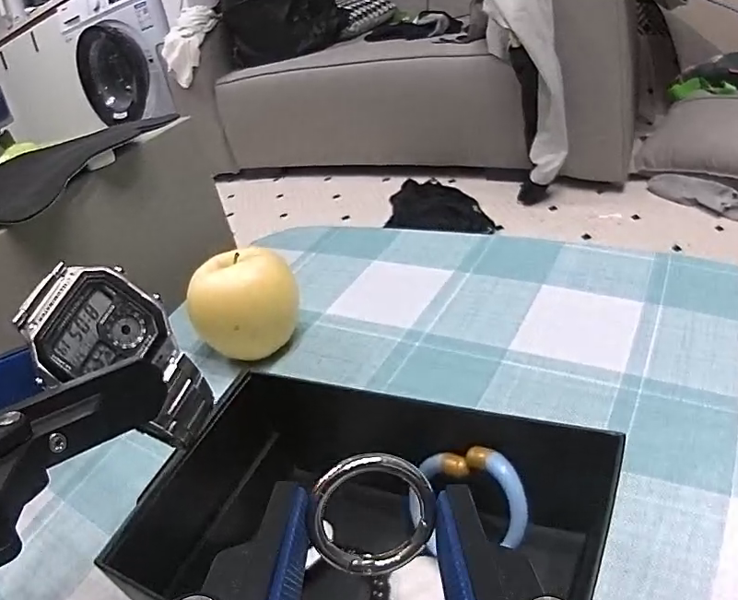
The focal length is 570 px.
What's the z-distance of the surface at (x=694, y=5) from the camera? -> 1.39 meters
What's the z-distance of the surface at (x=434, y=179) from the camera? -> 1.43 meters
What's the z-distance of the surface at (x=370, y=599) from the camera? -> 0.22 meters
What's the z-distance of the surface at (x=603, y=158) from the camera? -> 1.21 meters
